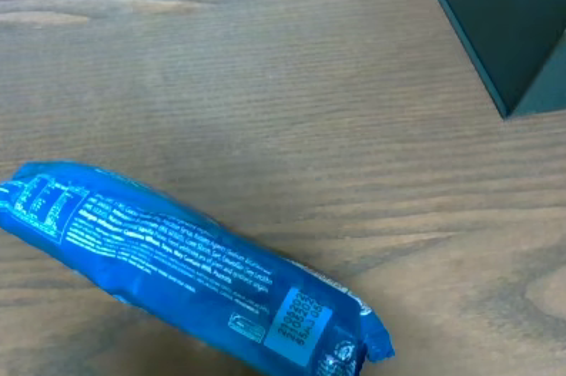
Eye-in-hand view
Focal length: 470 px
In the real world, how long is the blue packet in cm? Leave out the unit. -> 15.5
